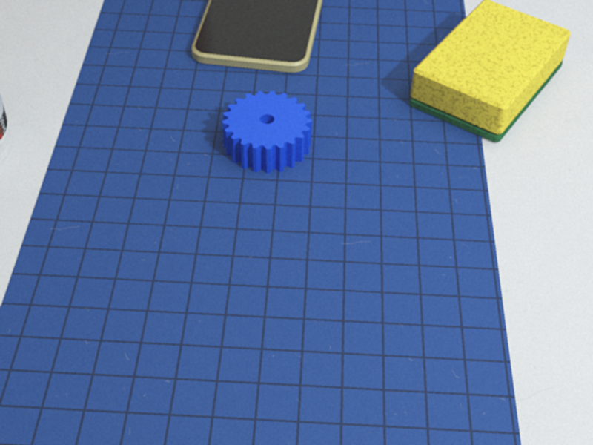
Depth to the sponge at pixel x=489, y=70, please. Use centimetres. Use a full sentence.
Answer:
In camera coordinates, the sponge at pixel x=489, y=70 has a depth of 57cm.
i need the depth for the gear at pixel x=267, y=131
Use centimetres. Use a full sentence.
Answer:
The camera depth at the gear at pixel x=267, y=131 is 54cm.
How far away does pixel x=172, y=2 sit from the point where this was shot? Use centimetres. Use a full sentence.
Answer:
The distance between the camera and pixel x=172, y=2 comes out to 66cm.
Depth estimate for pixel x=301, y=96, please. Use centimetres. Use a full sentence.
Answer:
Looking through the camera, pixel x=301, y=96 is about 60cm away.
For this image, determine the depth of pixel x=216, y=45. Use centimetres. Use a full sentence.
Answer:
In this image, the depth of pixel x=216, y=45 is roughly 62cm.
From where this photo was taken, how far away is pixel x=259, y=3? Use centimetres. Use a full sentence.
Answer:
The range from the camera to pixel x=259, y=3 is 65cm.
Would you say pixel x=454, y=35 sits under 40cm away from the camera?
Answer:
No.
